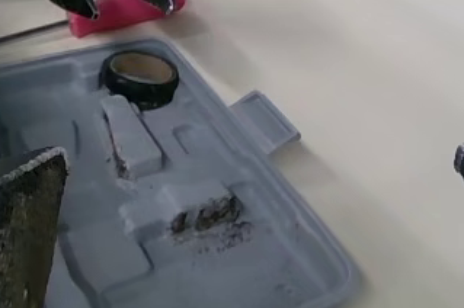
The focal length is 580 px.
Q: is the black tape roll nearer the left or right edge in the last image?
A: left
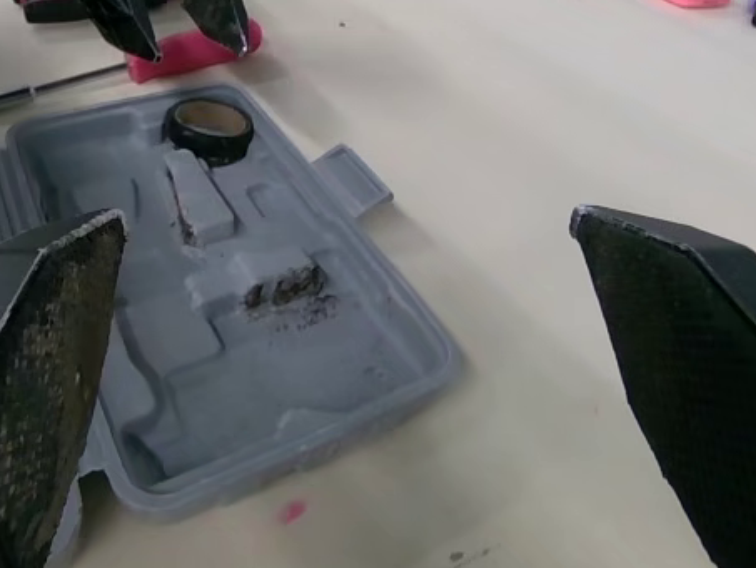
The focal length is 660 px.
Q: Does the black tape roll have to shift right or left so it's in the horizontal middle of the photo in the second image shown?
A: right
